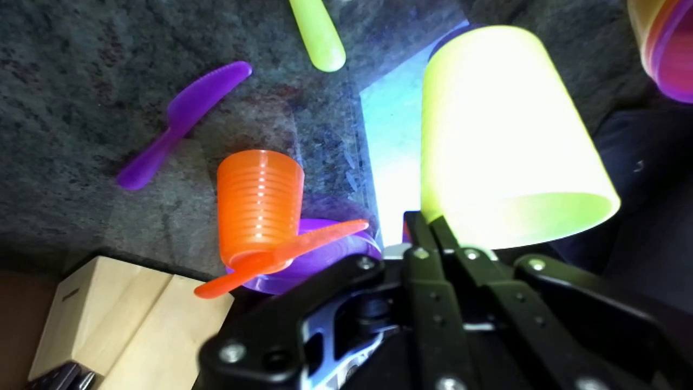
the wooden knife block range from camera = 44 centimeters
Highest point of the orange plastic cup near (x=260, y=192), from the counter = 8 centimeters
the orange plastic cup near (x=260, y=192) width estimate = 7 centimeters
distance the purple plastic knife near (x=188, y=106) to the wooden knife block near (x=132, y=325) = 29 centimeters
